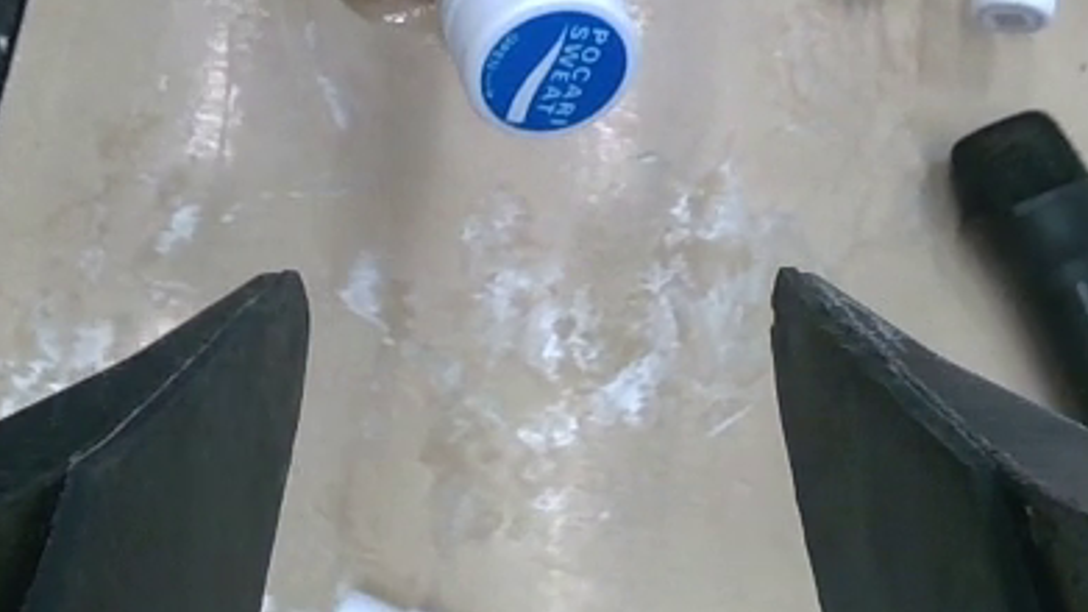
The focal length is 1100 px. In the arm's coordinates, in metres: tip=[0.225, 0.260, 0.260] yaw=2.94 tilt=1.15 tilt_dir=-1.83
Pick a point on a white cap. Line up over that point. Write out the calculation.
White cap: pixel (535, 23)
Spot straight below the gripper: (452, 401)
Gap right in the image ≈ 0.000 m
Gap up in the image ≈ 0.045 m
Image right, in the arm's axes = (cos(yaw), sin(yaw)) = (cos(2.94), sin(2.94)) = (-0.980, 0.200)
Image up, in the arm's axes = (-sin(yaw), cos(yaw)) = (-0.200, -0.980)
Move = gap right × image right + gap up × image up = 0.000 × (-0.980, 0.200) + 0.045 × (-0.200, -0.980) = (-0.009, -0.044) m
New position = tip + move = (0.225, 0.260) + (-0.009, -0.044) = (0.216, 0.216) m
Distance to move = √((-0.009)² + (-0.044)²) = 0.045 m
Lined up already (within 0.02 m)? 0.045 ≥ 0.02, so no
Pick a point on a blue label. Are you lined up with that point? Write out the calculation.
Blue label: pixel (555, 73)
Spot straight below the gripper: (452, 401)
Gap right in the image ≈ 0.004 m
Gap up in the image ≈ 0.040 m
Image right, in the arm's axes = (cos(yaw), sin(yaw)) = (cos(2.94), sin(2.94)) = (-0.980, 0.200)
Image up, in the arm's axes = (-sin(yaw), cos(yaw)) = (-0.200, -0.980)
Move = gap right × image right + gap up × image up = 0.004 × (-0.980, 0.200) + 0.040 × (-0.200, -0.980) = (-0.012, -0.038) m
New position = tip + move = (0.225, 0.260) + (-0.012, -0.038) = (0.213, 0.222) m
Distance to move = √((-0.012)² + (-0.038)²) = 0.040 m
Lined up (within 0.02 m)? 0.040 ≥ 0.02, so no
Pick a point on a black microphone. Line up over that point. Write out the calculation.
Black microphone: pixel (1022, 190)
Spot straight below the gripper: (452, 401)
Gap right in the image ≈ 0.195 m
Gap up in the image ≈ 0.071 m
Image right, in the arm's axes = (cos(yaw), sin(yaw)) = (cos(2.94), sin(2.94)) = (-0.980, 0.200)
Image up, in the arm's axes = (-sin(yaw), cos(yaw)) = (-0.200, -0.980)
Move = gap right × image right + gap up × image up = 0.195 × (-0.980, 0.200) + 0.071 × (-0.200, -0.980) = (-0.205, -0.031) m
New position = tip + move = (0.225, 0.260) + (-0.205, -0.031) = (0.020, 0.229) m
Distance to move = √((-0.205)² + (-0.031)²) = 0.207 m
Lined up already (within 0.02 m)? 0.207 ≥ 0.02, so no
